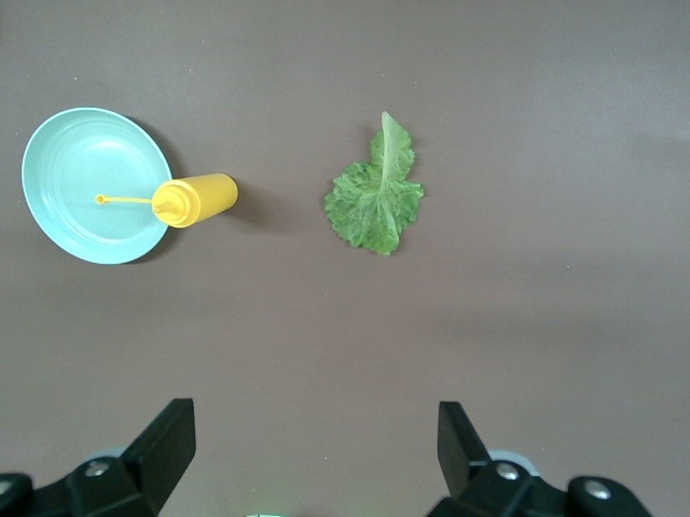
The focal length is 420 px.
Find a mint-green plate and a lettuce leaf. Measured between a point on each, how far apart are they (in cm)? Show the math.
Mint-green plate: pixel (65, 173), depth ≈ 54.4 cm
Lettuce leaf: pixel (376, 200), depth ≈ 52.7 cm
Gap across the image ≈ 41.1 cm
Depth gap = 54.4 − 52.7 = 1.7 cm
Straight-line distance = √(gap across the image² + depth gap²) = √(41.1² + 1.7²) = 41.1 cm
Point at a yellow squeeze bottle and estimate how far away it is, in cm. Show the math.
Location: (199, 198)
Edge pixels: (191, 177), (198, 220)
Apparent size = √((198 − 191)² + (220 − 177)²) = 44 px
Physical size ≈ 4.7 cm
Distance = focal length × physical size / apparent size = 420 × 4.7 / 44 = 44.9 cm
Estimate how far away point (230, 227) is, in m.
0.559
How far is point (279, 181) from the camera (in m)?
0.541
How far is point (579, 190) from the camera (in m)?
0.525
